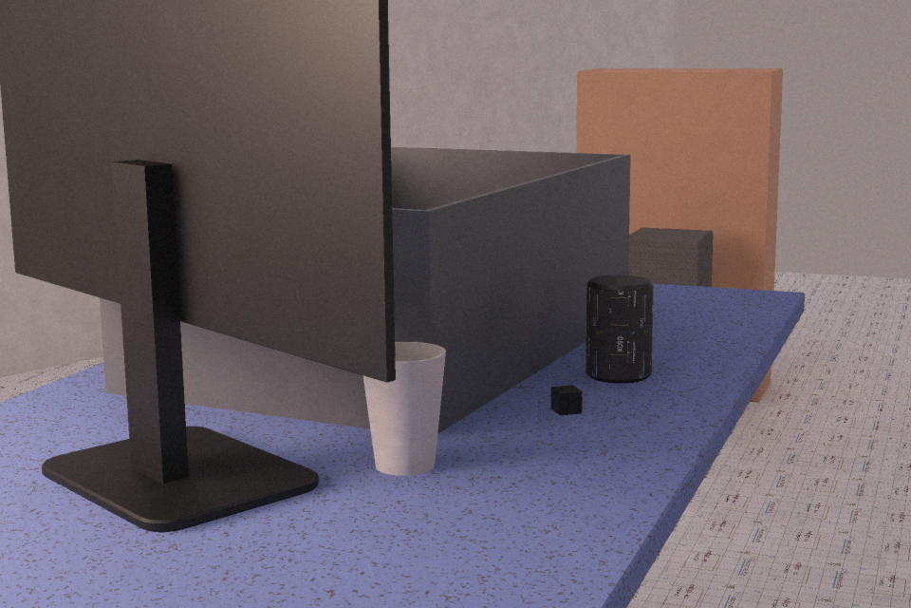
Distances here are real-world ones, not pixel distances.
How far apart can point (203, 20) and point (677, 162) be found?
285.4 centimetres

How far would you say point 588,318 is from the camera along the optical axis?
1.461m

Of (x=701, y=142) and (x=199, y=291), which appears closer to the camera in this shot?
(x=199, y=291)

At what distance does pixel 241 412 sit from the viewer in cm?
135.6

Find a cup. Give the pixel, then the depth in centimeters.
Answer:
(407,409), 114.0 centimeters

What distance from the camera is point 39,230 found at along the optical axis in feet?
4.214

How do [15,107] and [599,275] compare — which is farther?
[599,275]

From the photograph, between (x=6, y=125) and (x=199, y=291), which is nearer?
(x=199, y=291)

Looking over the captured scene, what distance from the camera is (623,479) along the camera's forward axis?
1.144 metres

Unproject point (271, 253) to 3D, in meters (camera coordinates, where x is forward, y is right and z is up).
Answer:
(0.989, -0.139, 0.038)

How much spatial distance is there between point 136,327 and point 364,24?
1.248 ft

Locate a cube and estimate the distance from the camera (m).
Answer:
(567, 400), 1.332 m

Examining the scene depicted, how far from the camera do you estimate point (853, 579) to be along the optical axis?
257.4 centimetres

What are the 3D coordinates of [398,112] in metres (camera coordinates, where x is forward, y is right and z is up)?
(5.215, -0.229, 0.761)

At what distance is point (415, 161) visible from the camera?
1.884 meters

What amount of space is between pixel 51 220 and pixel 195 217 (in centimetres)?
26.7

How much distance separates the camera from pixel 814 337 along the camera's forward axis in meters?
4.573

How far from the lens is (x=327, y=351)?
0.954 meters

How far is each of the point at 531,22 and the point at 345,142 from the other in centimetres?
494.3
